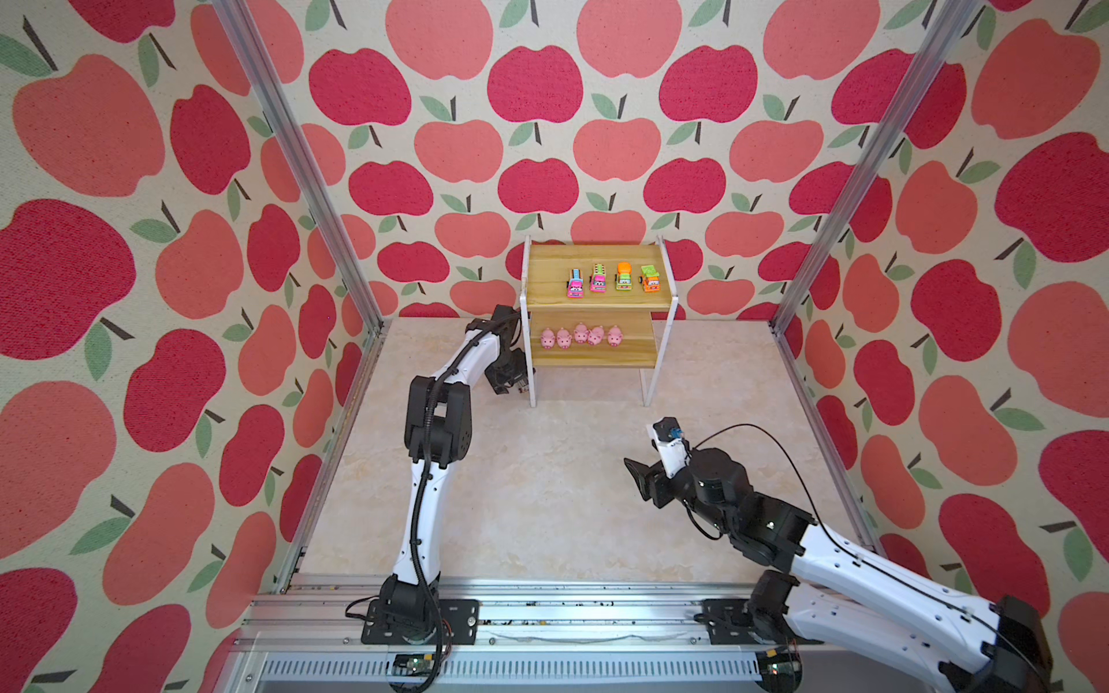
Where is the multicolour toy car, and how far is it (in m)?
(650, 278), 0.808 m
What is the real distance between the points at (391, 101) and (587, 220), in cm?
47.9
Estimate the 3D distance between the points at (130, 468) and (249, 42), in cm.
71.2
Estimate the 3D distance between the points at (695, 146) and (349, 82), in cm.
70.5
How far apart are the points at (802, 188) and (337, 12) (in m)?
0.989
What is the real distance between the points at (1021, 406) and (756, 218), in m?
0.623
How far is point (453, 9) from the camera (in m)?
0.734
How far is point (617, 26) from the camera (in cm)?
76.1
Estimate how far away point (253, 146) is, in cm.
77.1
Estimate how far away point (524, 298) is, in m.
0.783
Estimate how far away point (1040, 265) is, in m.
0.591
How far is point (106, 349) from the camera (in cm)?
52.0
